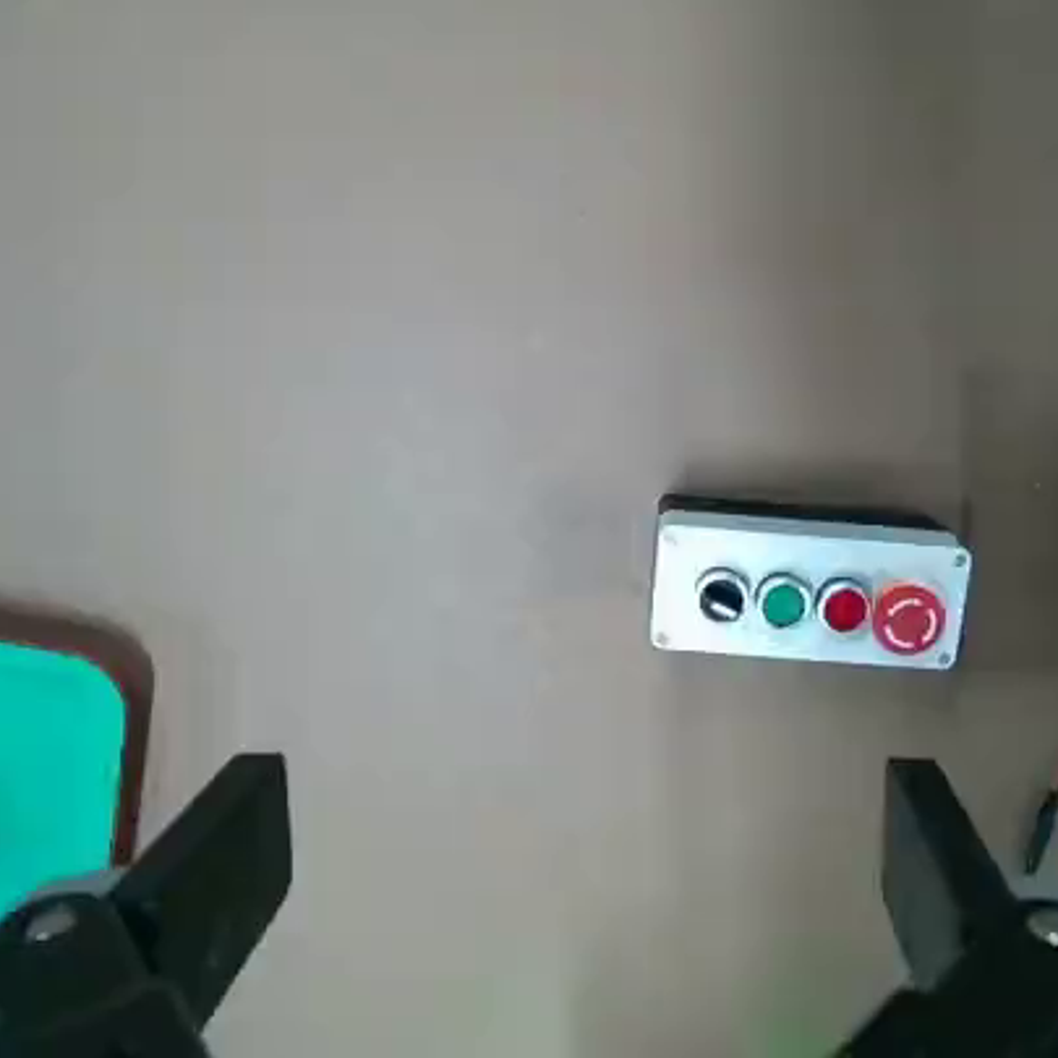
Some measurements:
Find the depth of the control box. I need it in centimetres. Tell me briefly.

Depth: 54.9 cm.

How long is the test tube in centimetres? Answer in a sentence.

I can't find the test tube in this picture.

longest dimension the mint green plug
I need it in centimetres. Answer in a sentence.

I can't spot any mint green plug.

